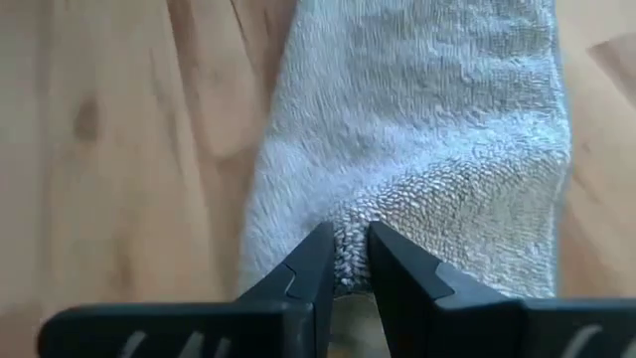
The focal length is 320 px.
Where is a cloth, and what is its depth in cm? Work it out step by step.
Pixel: (418, 134)
Opposite edges: (263, 145), (570, 148)
Span in the image = sqrt((570 - 263)^2 + (148 - 145)^2) = 307 px
Actual span ≈ 14.9 cm
Depth = focal length * actual span / span in the image = 320 * 14.9 / 307 = 15.5 cm
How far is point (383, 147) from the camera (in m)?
0.161
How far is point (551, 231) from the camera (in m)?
0.139
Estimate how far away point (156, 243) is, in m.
0.165
